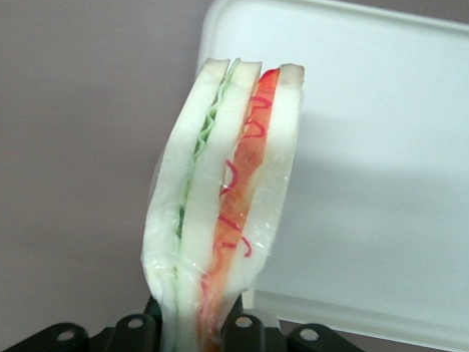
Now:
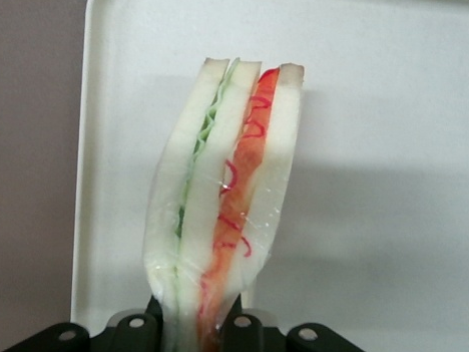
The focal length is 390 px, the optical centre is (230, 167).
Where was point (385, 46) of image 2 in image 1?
[411, 61]
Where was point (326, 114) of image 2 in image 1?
[366, 106]
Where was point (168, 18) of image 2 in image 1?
[263, 32]
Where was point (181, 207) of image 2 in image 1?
moved
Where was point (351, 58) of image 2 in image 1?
[387, 68]
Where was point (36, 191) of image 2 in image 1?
[156, 146]
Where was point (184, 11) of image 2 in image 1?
[275, 28]
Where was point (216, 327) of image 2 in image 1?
moved
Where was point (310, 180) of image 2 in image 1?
[350, 151]
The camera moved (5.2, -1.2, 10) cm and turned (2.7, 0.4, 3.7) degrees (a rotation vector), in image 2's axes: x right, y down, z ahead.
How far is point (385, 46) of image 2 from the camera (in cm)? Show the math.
Match in image 1: (411, 61)
Lens distortion: small
With the camera's turn undone = (411, 61) rotated by (-2.7, -0.4, -3.7) degrees = (399, 70)
Parallax in y = 70 - 46 = 24 px
Pixels from centre = 70 - 167 = -97 px
Depth = (focal length * move down - pixels from centre * move ahead) / parallax = (390 * (-1.2) - (-97) * 10) / 24 = (-468 - (-970)) / 24 = 502 / 24 = 20.9 cm
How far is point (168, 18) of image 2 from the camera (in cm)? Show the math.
Match in image 1: (263, 32)
Lens distortion: small
With the camera's turn undone = (263, 32) rotated by (-2.7, -0.4, -3.7) degrees = (252, 51)
Parallax in x = 252 - 168 = 84 px
Pixels from centre = 252 - 230 = 22 px
Depth = (focal length * move right - pixels from centre * move ahead) / parallax = (390 * 5.2 - 22 * 10) / 84 = (2028 - 220) / 84 = 1808 / 84 = 21.5 cm
